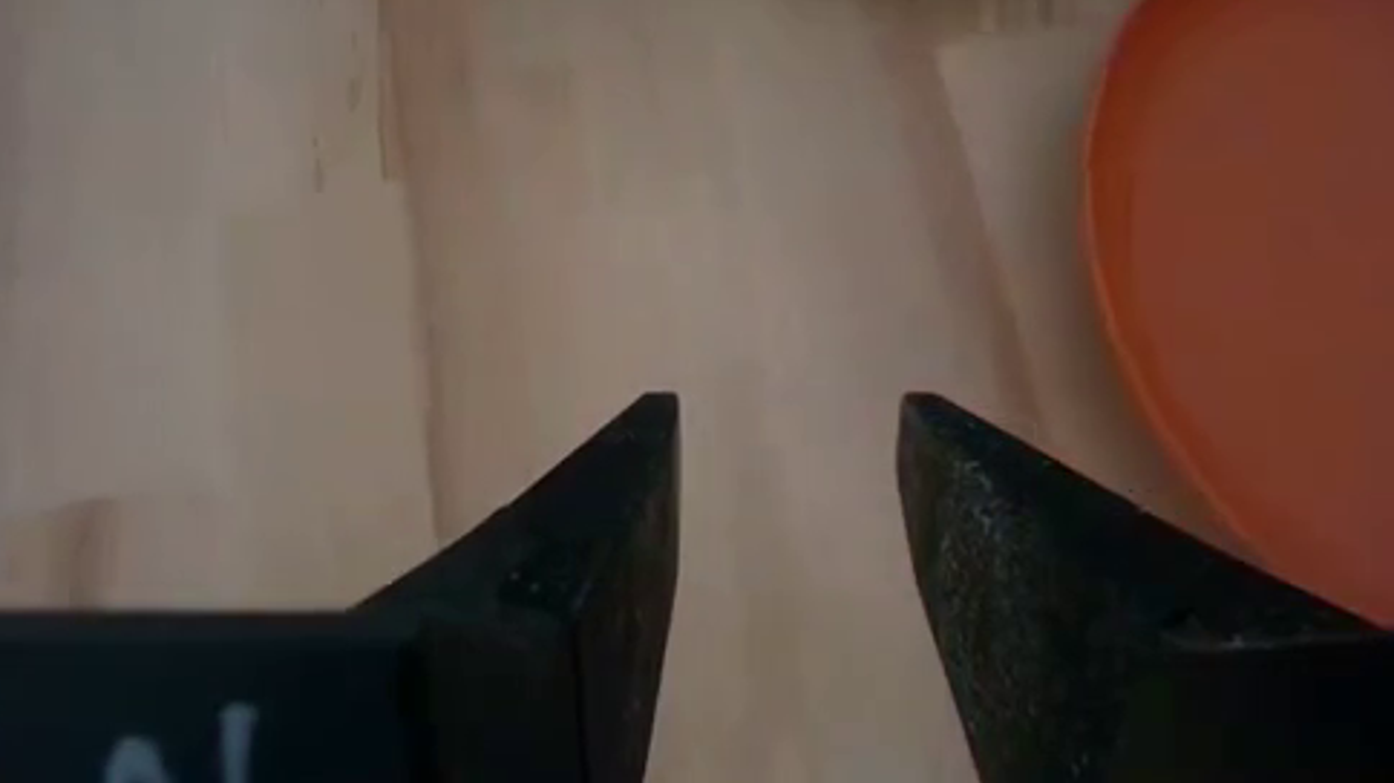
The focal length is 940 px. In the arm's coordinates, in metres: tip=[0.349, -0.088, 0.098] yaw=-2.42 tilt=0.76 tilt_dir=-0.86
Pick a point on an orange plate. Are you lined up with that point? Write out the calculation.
Orange plate: at (1378, 249)
Where the gripper would land, going straight down: (767, 559)
Gap right in the image ≈ 0.155 m
Gap up in the image ≈ 0.073 m
Image right, in the arm's axes = (cos(yaw), sin(yaw)) = (cos(-2.42), sin(-2.42)) = (-0.751, -0.661)
Image up, in the arm's axes = (-sin(yaw), cos(yaw)) = (0.661, -0.751)
Move = gap right × image right + gap up × image up = 0.155 × (-0.751, -0.661) + 0.073 × (0.661, -0.751) = (-0.068, -0.157) m
Goal = tip + move = (0.349, -0.088) + (-0.068, -0.157) = (0.281, -0.245) m
Distance to move = √((-0.068)² + (-0.157)²) = 0.171 m
Lined up (within 0.02 m)? 0.171 ≥ 0.02, so no
